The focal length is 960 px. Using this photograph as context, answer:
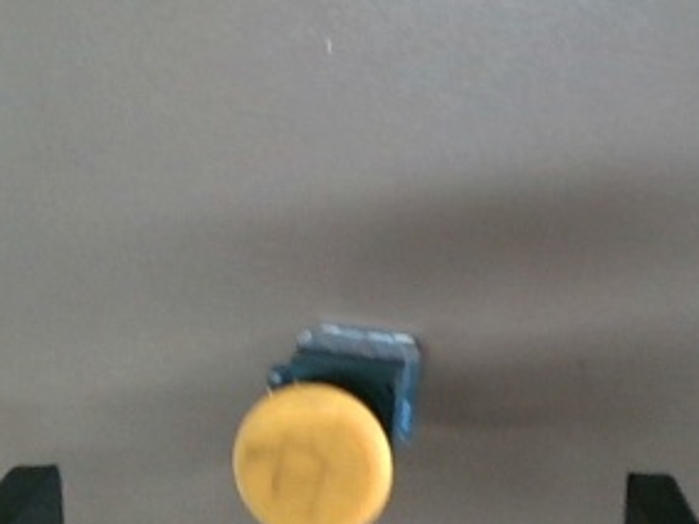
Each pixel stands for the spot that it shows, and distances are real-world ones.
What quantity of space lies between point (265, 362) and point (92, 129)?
94 mm

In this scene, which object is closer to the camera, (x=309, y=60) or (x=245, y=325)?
(x=309, y=60)

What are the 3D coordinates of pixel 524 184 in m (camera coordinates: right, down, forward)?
(0.054, -0.024, 0.291)

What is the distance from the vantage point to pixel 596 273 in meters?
0.292

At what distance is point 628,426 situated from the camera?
0.981ft

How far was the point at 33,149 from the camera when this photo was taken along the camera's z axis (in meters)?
0.318

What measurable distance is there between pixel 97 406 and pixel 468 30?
0.568 feet

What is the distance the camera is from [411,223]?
0.983 feet

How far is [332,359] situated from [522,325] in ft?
0.203

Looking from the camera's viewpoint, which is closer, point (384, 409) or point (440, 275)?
point (384, 409)

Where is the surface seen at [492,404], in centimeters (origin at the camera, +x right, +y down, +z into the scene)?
(4.6, 4.4, 30.6)

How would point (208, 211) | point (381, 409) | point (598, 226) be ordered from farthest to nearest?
1. point (208, 211)
2. point (598, 226)
3. point (381, 409)

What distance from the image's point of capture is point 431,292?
0.303 m

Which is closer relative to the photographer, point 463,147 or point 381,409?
point 381,409

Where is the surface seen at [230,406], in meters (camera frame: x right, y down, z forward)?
(-0.038, 0.046, 0.322)

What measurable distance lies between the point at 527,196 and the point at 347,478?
0.344 ft

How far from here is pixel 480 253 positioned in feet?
0.976

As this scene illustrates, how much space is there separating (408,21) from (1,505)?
192 mm

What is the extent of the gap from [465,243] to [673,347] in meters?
0.071

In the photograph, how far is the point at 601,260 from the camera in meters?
0.291

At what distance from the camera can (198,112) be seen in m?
0.305

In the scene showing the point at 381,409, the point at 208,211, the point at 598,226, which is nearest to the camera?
the point at 381,409

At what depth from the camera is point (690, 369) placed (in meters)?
0.292
